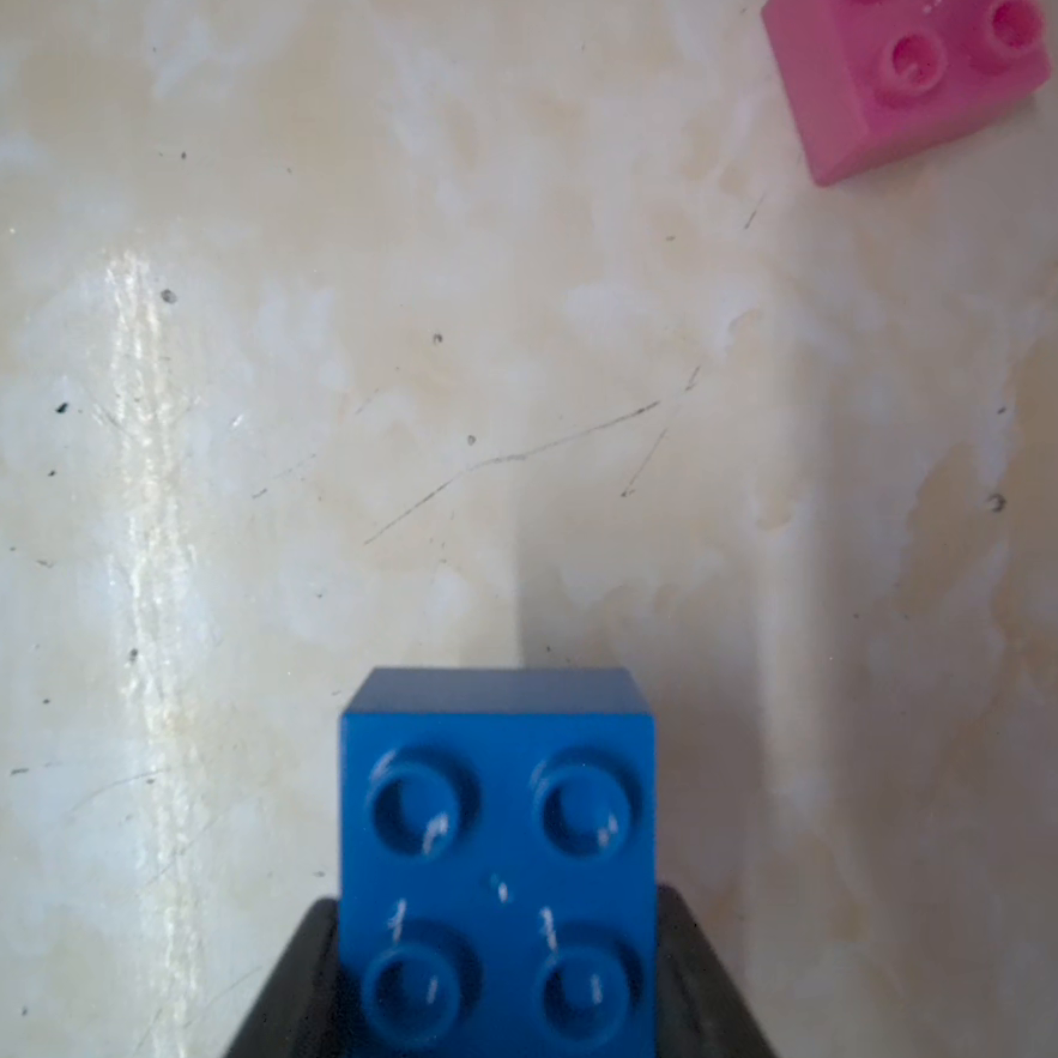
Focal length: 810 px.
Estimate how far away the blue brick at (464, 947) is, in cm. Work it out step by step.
Real size ≈ 3.1 cm
Endpoints: (339, 947), (653, 947)
Size in the image = 653 - 339 = 314 px
Distance from the camera = focal length * real size / size in the image = 810 * 3.1 / 314 = 8.0 cm
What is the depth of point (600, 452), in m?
0.142
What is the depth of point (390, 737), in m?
0.081
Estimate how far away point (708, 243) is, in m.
0.143
